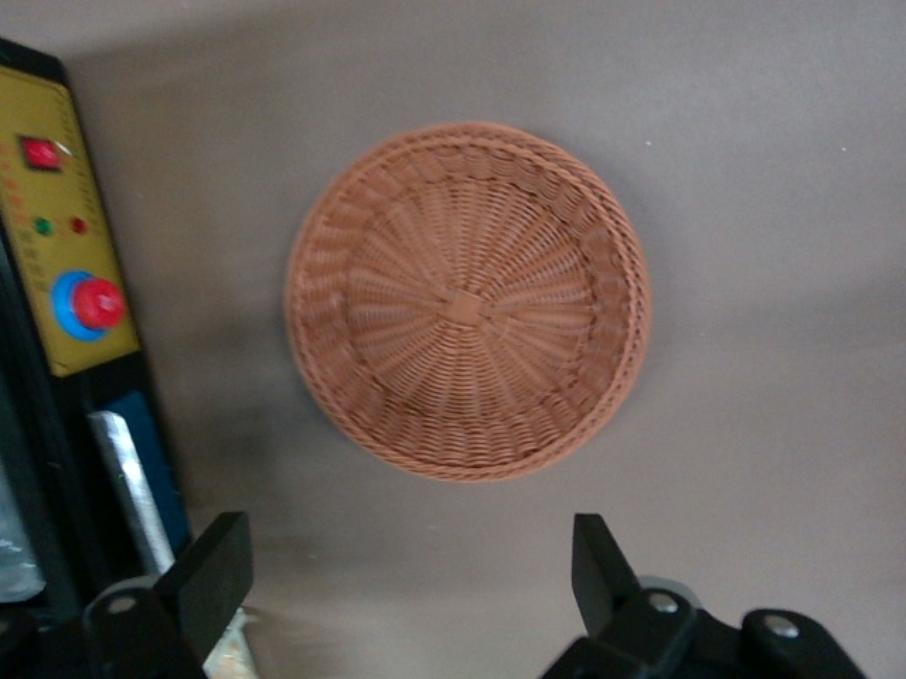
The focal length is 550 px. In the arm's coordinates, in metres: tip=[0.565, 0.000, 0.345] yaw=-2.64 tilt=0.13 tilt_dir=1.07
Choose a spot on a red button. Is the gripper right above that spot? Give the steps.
Red button: pixel (89, 303)
Going straight down, the gripper lands at: (482, 317)
Gap right in the image ≈ -0.317 m
Gap up in the image ≈ 0.023 m
Image right, in the arm's axes = (cos(yaw), sin(yaw)) = (cos(-2.64), sin(-2.64)) = (-0.877, -0.481)
Image up, in the arm's axes = (-sin(yaw), cos(yaw)) = (0.481, -0.877)
Move = gap right × image right + gap up × image up = -0.317 × (-0.877, -0.481) + 0.023 × (0.481, -0.877) = (0.289, 0.132) m
Goal = tip + move = (0.565, 0.000) + (0.289, 0.132) = (0.854, 0.132) m
Length of the move = √(0.289² + 0.132²) = 0.318 m
Lined up (within 0.02 m)? 0.318 ≥ 0.02, so no
